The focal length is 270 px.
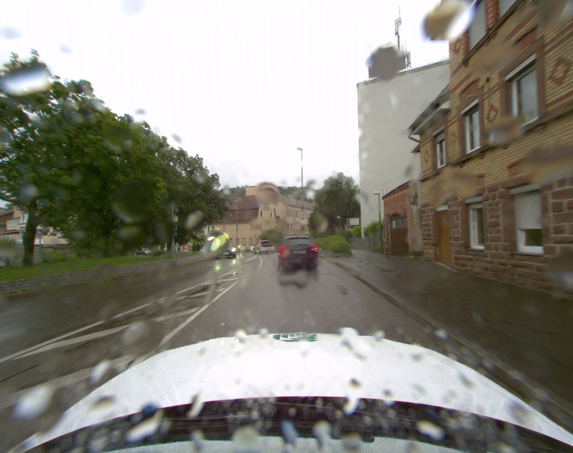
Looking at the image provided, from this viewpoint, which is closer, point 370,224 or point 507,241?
point 507,241

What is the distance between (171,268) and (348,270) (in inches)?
374

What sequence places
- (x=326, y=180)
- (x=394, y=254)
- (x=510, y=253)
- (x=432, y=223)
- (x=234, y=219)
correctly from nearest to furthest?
(x=510, y=253) → (x=432, y=223) → (x=394, y=254) → (x=234, y=219) → (x=326, y=180)

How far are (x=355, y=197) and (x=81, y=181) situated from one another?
5586cm

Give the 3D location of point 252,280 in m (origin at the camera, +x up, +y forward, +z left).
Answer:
(-1.75, 8.99, 1.11)

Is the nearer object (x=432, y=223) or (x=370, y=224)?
(x=432, y=223)

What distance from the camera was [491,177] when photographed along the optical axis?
7485 mm

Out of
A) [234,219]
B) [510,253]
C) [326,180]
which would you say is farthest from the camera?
[326,180]

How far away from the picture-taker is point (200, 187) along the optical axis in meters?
33.2

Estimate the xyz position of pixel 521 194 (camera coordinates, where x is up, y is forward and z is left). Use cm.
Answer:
(76, 661, -573)

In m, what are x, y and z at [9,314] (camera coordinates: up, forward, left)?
(-1.73, 5.57, 5.53)

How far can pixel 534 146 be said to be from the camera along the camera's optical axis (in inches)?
237

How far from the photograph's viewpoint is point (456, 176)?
9.12 m

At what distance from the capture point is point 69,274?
30.4 feet

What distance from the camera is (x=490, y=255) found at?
7445 mm

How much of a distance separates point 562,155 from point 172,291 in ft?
30.9

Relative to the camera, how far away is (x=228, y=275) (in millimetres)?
10636

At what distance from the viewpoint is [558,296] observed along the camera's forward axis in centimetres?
524

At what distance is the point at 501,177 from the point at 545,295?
10.4 ft

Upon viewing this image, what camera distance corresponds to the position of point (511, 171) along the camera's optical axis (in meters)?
6.73

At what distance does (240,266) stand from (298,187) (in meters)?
16.2

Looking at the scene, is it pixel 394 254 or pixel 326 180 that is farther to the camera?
pixel 326 180

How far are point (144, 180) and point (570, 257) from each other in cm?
1567
